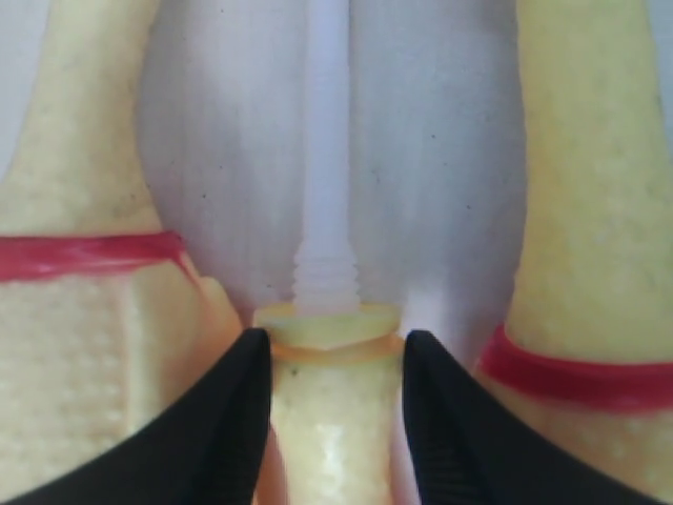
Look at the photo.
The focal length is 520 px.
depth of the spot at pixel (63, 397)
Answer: Roughly 10.8 cm
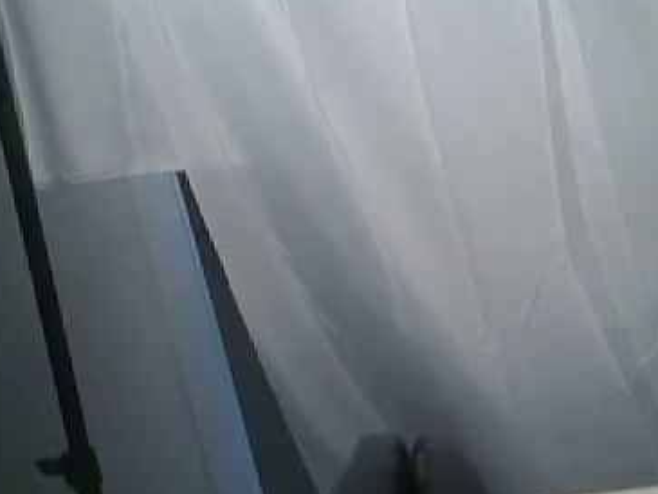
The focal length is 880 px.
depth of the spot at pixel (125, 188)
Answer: Roughly 100.5 cm
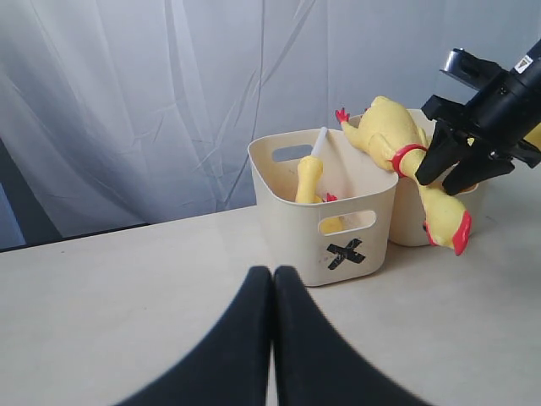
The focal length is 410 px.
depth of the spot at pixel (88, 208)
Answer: Roughly 100.2 cm
